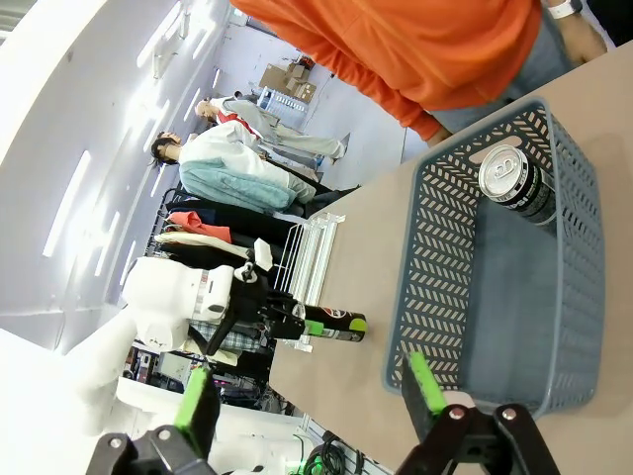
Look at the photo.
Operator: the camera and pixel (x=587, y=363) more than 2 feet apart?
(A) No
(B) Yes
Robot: A
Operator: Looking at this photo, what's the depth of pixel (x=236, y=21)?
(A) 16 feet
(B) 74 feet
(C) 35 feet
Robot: A
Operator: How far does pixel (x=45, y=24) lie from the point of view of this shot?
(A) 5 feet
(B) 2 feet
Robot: A
